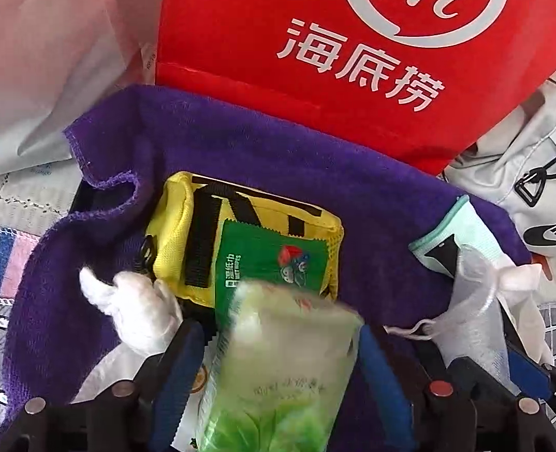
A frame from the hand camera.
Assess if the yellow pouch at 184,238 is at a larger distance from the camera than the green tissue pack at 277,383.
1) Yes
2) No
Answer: 1)
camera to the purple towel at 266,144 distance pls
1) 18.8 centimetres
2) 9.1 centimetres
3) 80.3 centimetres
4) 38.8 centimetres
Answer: 1)
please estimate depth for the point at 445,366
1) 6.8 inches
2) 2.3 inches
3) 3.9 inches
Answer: 1)
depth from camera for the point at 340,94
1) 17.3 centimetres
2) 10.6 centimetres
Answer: 1)
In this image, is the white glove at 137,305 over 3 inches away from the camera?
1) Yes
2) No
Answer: 1)
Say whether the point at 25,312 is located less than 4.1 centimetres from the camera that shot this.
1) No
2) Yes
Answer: 1)
